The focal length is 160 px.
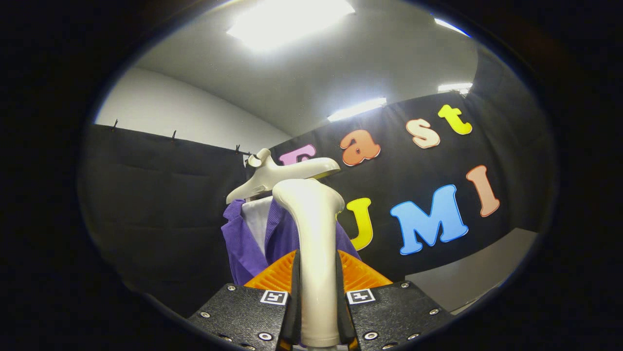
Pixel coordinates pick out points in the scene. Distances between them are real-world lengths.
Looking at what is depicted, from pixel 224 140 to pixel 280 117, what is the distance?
144.1 cm

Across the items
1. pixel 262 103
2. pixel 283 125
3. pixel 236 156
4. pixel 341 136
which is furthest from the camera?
pixel 283 125

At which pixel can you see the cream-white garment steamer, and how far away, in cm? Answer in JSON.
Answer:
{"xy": [316, 228], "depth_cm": 12.8}

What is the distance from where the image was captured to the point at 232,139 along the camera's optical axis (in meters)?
1.800

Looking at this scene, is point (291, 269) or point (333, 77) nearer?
point (291, 269)

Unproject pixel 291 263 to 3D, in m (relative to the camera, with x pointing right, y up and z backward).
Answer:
(-0.019, -0.072, -0.106)

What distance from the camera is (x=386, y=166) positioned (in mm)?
806

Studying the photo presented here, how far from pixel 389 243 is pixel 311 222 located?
71.5 centimetres

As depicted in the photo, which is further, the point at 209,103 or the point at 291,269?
the point at 209,103

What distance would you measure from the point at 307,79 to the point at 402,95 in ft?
6.017

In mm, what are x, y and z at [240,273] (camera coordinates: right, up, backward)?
(-202, -280, -322)

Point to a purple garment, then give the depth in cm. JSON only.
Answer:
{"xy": [243, 243], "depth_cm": 33.0}

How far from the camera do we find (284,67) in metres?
1.526

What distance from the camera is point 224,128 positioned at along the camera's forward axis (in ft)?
5.585

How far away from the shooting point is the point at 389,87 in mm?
2104

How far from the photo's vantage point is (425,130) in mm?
740

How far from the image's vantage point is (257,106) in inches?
88.94

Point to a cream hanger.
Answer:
(277, 172)

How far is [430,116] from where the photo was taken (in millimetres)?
739

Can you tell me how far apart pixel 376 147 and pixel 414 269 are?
0.796 meters
